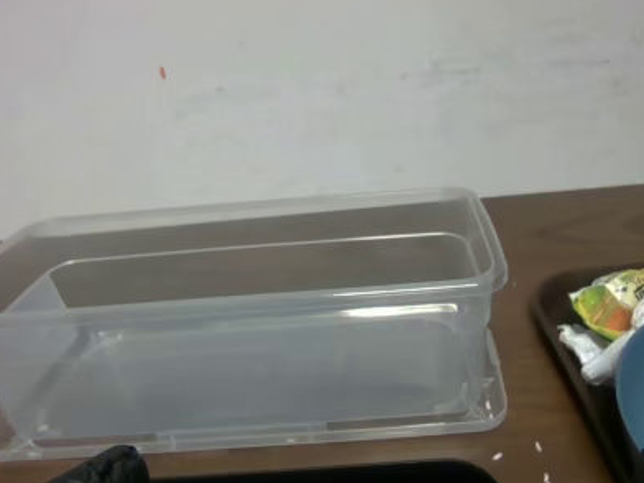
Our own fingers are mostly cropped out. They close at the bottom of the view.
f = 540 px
Lateral shift needed to align the end effector with the brown tray at (x=552, y=306)? I need it in millimeters. A rough figure will do.
=> right 125
How much approach distance remains between the fingertips and the brown tray at (x=552, y=306)? I need it in millimeters. A rough figure will do.
=> 291
